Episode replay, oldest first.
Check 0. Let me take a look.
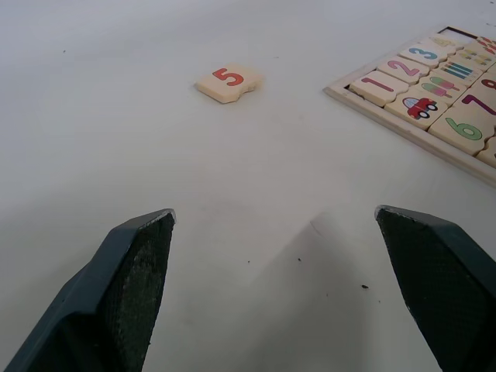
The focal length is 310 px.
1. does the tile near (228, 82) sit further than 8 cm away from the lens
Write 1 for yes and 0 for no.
1
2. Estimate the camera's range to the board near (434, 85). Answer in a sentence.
I'd estimate 20.5 cm.
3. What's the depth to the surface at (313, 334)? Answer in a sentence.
That's 9.5 cm.
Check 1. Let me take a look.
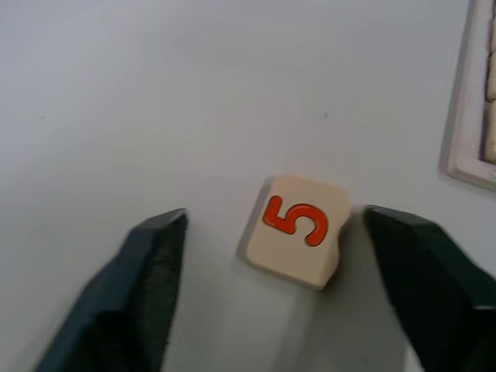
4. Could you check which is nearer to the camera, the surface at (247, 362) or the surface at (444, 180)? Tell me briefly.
The surface at (247, 362), I think.
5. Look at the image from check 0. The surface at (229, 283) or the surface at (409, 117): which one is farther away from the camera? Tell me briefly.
Farther: the surface at (409, 117)
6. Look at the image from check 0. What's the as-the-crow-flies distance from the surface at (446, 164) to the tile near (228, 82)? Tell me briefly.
Around 13.0 cm, point to point.
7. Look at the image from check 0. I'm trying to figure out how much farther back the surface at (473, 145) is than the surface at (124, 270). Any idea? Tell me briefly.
Estimated 10.1 cm.
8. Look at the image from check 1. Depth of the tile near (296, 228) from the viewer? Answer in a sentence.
I'd estimate 9.8 cm.
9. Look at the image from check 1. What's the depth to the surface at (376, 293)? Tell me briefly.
Somewhere near 8.8 cm.
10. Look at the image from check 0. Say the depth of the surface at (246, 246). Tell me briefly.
Somewhere near 11.4 cm.
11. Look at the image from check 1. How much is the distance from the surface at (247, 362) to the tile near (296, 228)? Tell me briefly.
Straight line: 4.1 cm.
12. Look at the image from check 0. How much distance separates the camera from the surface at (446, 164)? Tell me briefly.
Close to 15.8 cm.
